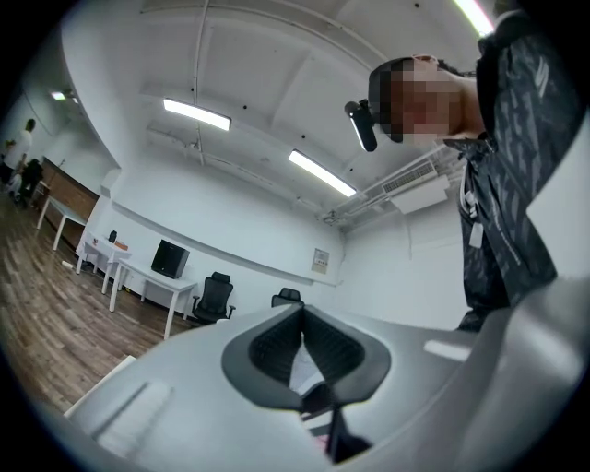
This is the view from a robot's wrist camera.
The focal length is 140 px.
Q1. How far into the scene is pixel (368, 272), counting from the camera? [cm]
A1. Depth: 272.9 centimetres.

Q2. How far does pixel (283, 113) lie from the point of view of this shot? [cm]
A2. 170.8 centimetres, roughly.

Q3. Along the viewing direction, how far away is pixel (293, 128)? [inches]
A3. Around 75.7 inches.

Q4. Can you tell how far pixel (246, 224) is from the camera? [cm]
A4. It's about 273.9 centimetres away.

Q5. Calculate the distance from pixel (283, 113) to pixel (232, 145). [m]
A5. It comes to 1.190 metres.

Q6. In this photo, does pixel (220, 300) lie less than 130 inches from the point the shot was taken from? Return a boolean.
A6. True

